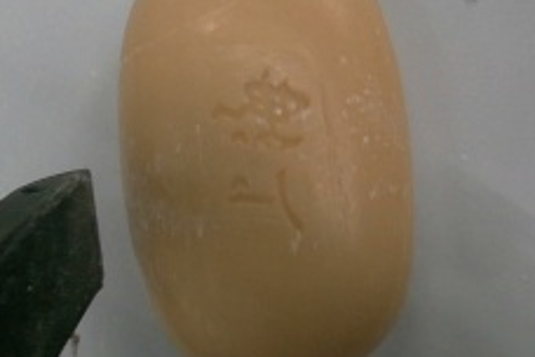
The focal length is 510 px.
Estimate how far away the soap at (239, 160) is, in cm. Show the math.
Real size ≈ 5.5 cm
Edge pixels: (122, 169), (410, 147)
Size in the image = √((410 − 122)² + (169 − 147)²) = 289 px
Depth = focal length × real size ÷ size in the image = 510 × 5.5 ÷ 289 = 9.7 cm
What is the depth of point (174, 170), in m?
0.092
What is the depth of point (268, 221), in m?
0.091
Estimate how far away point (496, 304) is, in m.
0.118
